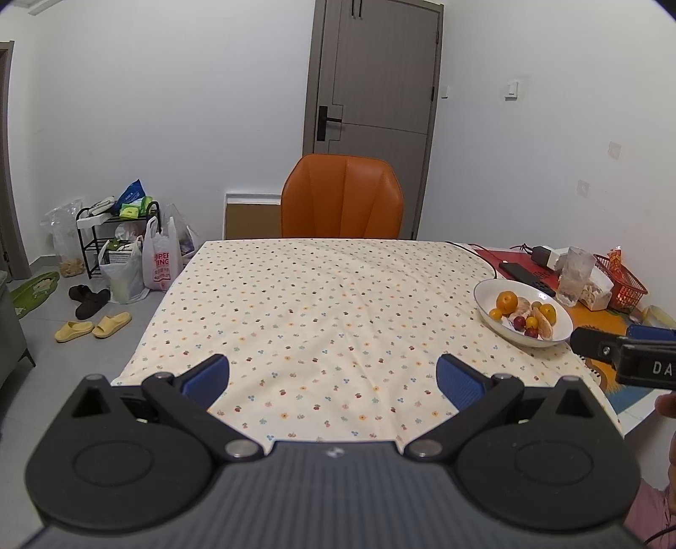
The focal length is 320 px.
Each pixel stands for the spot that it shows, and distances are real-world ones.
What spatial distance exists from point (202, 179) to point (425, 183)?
1.58 metres

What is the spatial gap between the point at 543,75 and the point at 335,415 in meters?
1.46

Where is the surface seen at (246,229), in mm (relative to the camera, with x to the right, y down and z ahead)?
(-581, -343, 2007)

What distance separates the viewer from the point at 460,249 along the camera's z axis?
814 millimetres

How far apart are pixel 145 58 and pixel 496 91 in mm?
2166

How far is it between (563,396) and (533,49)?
5.157 ft

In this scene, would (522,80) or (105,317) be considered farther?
(105,317)

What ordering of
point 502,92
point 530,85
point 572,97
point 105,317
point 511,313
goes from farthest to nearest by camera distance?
point 105,317, point 502,92, point 530,85, point 572,97, point 511,313

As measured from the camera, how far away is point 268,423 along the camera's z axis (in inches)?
12.14

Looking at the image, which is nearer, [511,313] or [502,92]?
[511,313]

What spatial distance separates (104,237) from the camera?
6.028 feet

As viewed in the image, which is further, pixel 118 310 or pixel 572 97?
pixel 118 310

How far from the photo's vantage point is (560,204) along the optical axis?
0.96 metres

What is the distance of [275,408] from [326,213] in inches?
40.48

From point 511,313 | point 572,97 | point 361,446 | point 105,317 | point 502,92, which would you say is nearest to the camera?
point 361,446

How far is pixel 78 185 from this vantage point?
1.70m

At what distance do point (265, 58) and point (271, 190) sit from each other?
923 mm

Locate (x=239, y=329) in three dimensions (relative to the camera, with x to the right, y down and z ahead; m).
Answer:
(-0.140, 0.071, 0.449)

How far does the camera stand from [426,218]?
7.165ft

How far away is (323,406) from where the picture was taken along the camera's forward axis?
33.8cm

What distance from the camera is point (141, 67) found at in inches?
56.53

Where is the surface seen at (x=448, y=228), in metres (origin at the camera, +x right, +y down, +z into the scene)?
(0.725, -0.340, 1.885)

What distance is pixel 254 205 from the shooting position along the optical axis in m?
1.94
